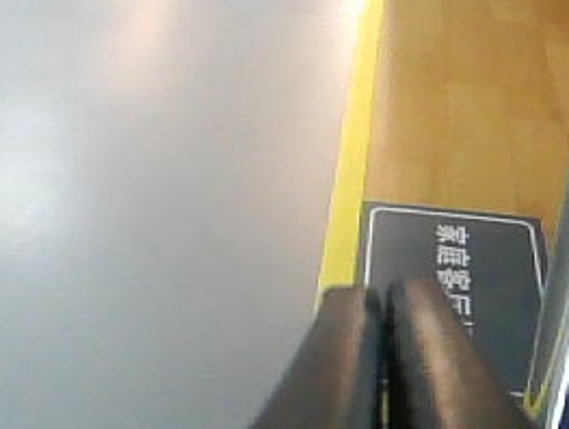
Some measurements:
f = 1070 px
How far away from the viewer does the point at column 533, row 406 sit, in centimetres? 99.8 centimetres
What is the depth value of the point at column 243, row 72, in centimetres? 233.7 centimetres
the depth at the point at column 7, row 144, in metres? 2.032 metres
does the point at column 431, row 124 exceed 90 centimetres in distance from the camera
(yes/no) yes
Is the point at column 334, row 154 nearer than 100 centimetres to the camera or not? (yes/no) no
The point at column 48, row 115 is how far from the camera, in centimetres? 212.8 centimetres
